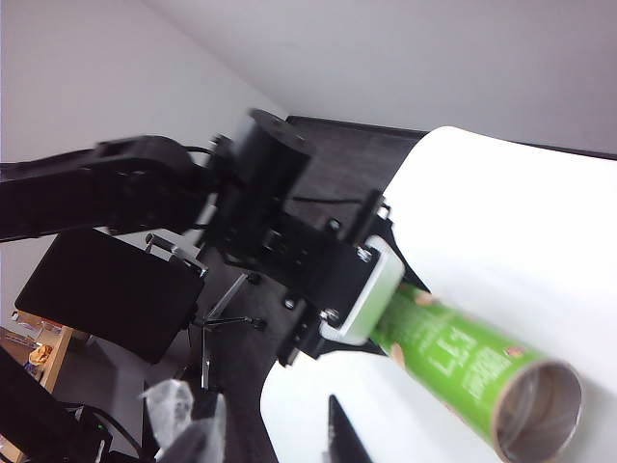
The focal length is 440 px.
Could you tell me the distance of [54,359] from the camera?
2.133 m

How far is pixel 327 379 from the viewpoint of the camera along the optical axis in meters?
0.516

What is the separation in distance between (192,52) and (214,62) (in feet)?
0.424

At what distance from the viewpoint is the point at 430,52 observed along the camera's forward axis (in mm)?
1146

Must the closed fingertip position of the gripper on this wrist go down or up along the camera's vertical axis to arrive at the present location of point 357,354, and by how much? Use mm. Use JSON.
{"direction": "down", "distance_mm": 104}

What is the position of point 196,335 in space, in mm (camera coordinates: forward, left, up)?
(2221, 596, -531)

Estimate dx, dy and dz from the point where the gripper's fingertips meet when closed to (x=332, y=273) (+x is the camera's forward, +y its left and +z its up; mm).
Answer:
(205, -21, 7)

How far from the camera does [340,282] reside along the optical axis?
292 mm

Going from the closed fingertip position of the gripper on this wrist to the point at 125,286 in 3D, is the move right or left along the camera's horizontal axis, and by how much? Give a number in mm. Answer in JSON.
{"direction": "left", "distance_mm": 700}

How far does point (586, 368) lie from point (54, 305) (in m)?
1.815

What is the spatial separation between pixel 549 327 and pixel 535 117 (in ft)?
3.198

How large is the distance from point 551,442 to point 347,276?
0.167 meters

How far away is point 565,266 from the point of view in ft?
1.177

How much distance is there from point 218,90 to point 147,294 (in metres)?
1.407

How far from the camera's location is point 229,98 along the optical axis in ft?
8.575

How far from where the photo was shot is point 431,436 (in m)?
0.372

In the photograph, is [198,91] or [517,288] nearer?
[517,288]

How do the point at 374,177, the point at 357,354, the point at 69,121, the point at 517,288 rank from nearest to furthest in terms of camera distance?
the point at 517,288
the point at 357,354
the point at 374,177
the point at 69,121

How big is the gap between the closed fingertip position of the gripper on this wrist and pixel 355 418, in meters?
0.390

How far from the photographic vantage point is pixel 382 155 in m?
1.948

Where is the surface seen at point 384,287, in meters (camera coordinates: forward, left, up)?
(0.282, -0.045, -0.037)

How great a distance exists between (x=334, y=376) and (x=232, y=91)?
237.3 centimetres

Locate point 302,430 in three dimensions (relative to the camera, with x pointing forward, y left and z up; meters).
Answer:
(0.504, 0.014, -0.230)

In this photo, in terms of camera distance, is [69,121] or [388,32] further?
[69,121]

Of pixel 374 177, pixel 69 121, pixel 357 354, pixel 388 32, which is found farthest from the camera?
pixel 69 121

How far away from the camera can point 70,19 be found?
2.164 m

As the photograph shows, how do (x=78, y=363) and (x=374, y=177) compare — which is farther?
(x=78, y=363)
